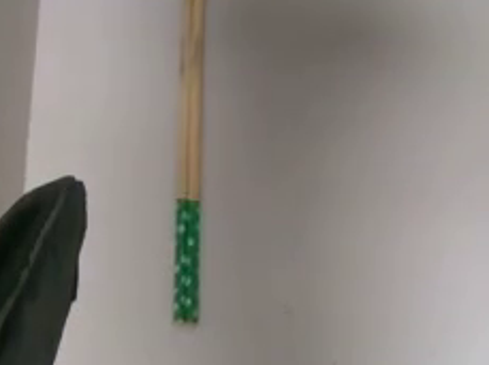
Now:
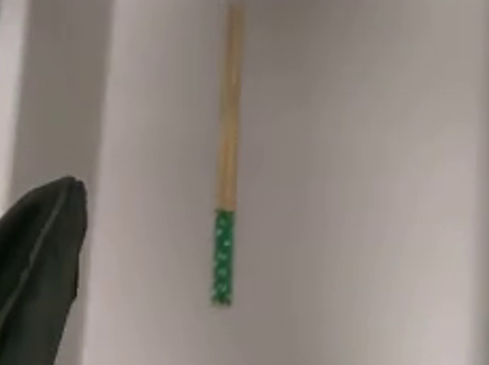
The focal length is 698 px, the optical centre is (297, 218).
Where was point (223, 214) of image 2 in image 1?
[186, 205]
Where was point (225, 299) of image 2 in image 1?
[190, 317]
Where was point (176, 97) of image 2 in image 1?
[124, 55]
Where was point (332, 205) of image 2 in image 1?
[330, 190]
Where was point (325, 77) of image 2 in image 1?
[317, 24]
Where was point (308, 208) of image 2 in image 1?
[299, 194]
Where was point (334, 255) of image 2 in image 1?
[334, 254]
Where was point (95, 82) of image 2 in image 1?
[14, 35]
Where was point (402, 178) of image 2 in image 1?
[421, 151]
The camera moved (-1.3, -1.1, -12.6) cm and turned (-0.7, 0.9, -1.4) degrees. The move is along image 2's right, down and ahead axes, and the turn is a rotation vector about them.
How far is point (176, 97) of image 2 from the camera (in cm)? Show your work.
Match in image 1: (124, 55)
Lens distortion: small
Without the rotation = (124, 55) rotated by (0.7, -0.9, 1.4) degrees = (116, 41)
Parallax in x = 116 - 176 = -60 px
Pixels from centre = 116 - 297 = -181 px
Depth = (focal length × move right - pixels from centre × move ahead) / parallax = (698 × (-1.3) - (-181) × (-12.6)) / (-60) = (-907.4 - 2280.6) / (-60) = -3188 / (-60) = 53.1 cm
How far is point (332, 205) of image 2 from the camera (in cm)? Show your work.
Match in image 1: (330, 190)
Lens distortion: small
Without the rotation = (330, 190) rotated by (0.7, -0.9, 1.4) degrees = (320, 182)
Parallax in y = 182 - 205 = -23 px
Pixels from centre = 182 - 218 = -36 px
Depth = (focal length × move down - pixels from centre × move ahead) / parallax = (698 × (-1.1) - (-36) × (-12.6)) / (-23) = (-767.8 - 453.6) / (-23) = -1221.4 / (-23) = 53.1 cm
